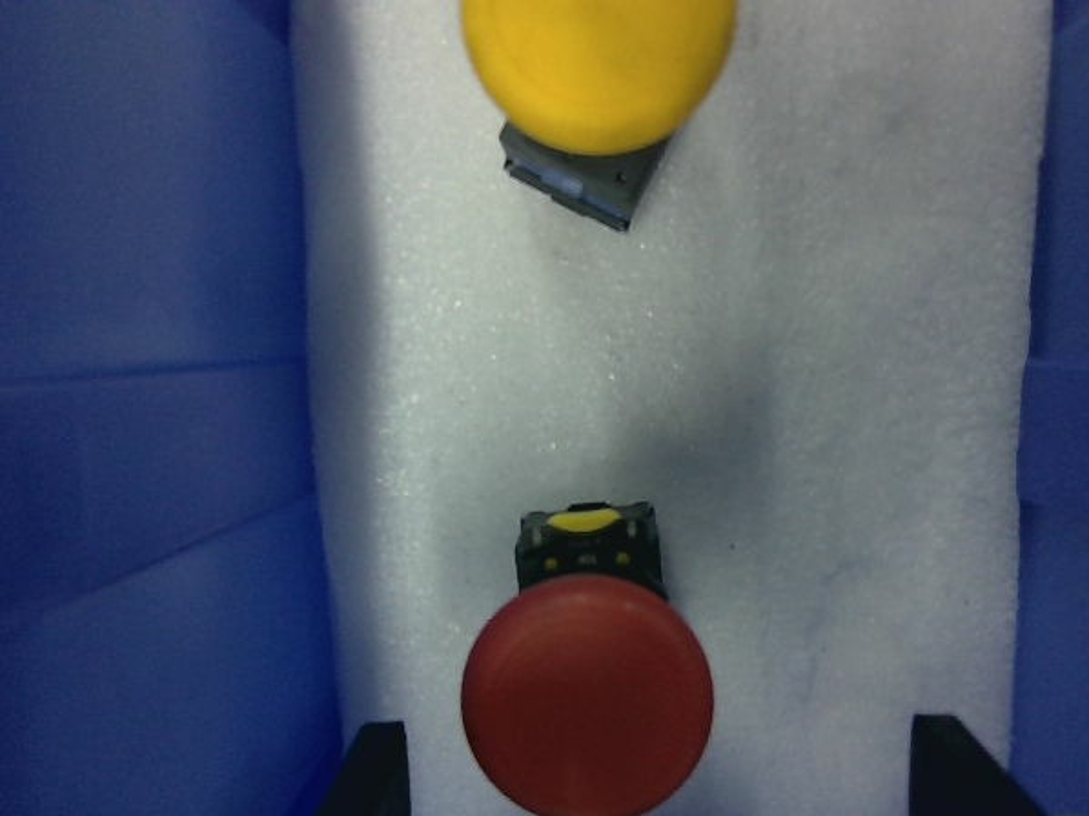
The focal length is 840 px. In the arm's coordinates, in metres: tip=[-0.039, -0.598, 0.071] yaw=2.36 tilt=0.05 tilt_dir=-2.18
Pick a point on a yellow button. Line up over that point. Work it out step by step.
Yellow button: at (596, 77)
Spot straight below the gripper: (653, 743)
Error right in the picture ≈ -0.008 m
Error up in the picture ≈ 0.110 m
Picture right, in the arm's axes = (cos(yaw), sin(yaw)) = (cos(2.36), sin(2.36)) = (-0.710, 0.704)
Picture up, in the arm's axes = (-sin(yaw), cos(yaw)) = (-0.704, -0.710)
Move = error right × picture right + error up × picture up = -0.008 × (-0.710, 0.704) + 0.110 × (-0.704, -0.710) = (-0.072, -0.084) m
Target = tip + move = (-0.039, -0.598) + (-0.072, -0.084) = (-0.111, -0.682) m
Length of the move = √((-0.072)² + (-0.084)²) = 0.111 m
Lined up before the move (within 0.02 m)? 0.111 ≥ 0.02, so no
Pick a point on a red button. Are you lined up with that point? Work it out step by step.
Red button: at (589, 682)
Spot straight below the gripper: (653, 743)
Error right in the picture ≈ -0.011 m
Error up in the picture ≈ 0.023 m
Picture right, in the arm's axes = (cos(yaw), sin(yaw)) = (cos(2.36), sin(2.36)) = (-0.710, 0.704)
Picture up, in the arm's axes = (-sin(yaw), cos(yaw)) = (-0.704, -0.710)
Move = error right × picture right + error up × picture up = -0.011 × (-0.710, 0.704) + 0.023 × (-0.704, -0.710) = (-0.008, -0.024) m
Target = tip + move = (-0.039, -0.598) + (-0.008, -0.024) = (-0.047, -0.622) m
Length of the move = √((-0.008)² + (-0.024)²) = 0.025 m
Lined up (within 0.02 m)? 0.025 ≥ 0.02, so no
